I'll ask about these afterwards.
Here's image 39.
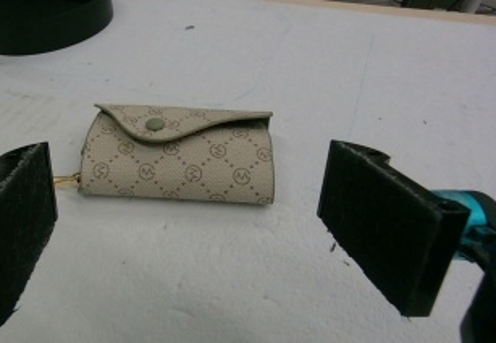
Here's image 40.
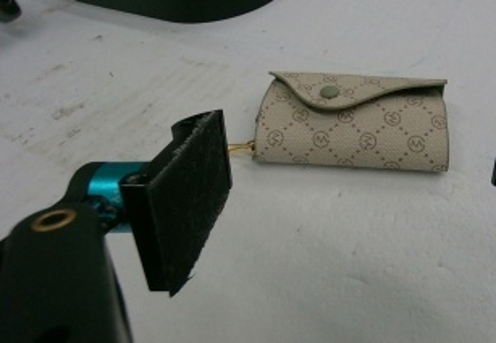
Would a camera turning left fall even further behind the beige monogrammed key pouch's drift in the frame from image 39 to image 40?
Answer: Yes.
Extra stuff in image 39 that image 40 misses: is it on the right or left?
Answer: Right.
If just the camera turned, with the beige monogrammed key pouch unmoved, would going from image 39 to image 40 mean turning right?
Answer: No.
